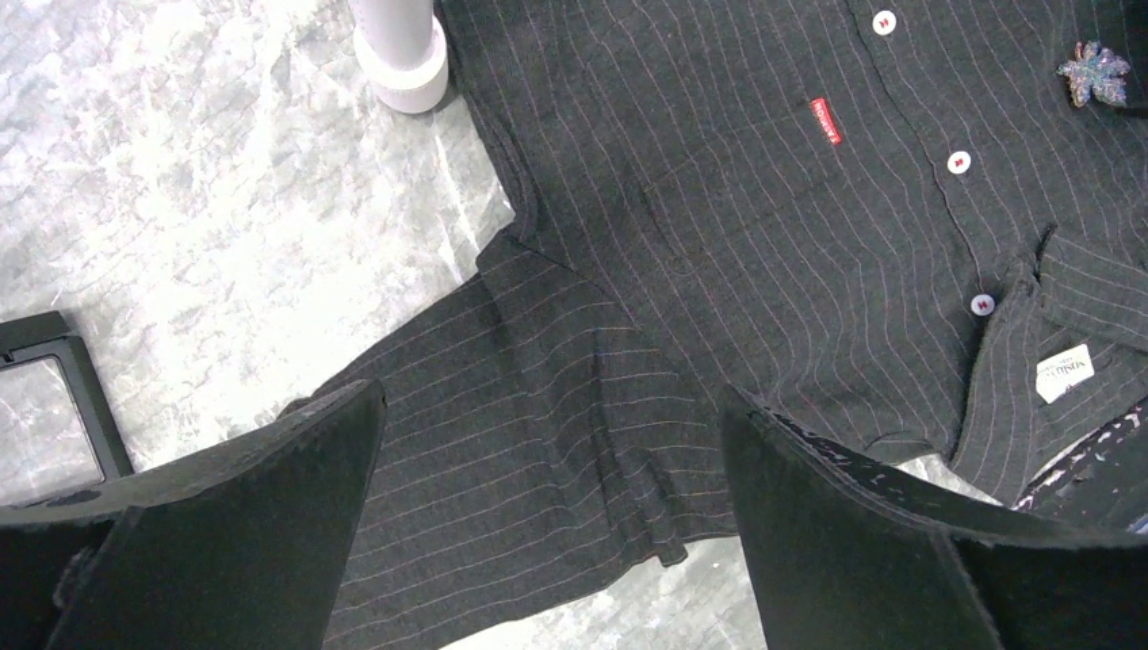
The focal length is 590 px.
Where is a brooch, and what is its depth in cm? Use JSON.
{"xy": [1094, 71], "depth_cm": 31.9}
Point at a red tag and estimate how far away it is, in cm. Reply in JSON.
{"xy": [825, 121], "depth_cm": 29.6}
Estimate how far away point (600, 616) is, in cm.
29.9
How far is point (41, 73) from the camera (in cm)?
24.0
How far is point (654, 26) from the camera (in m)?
0.27
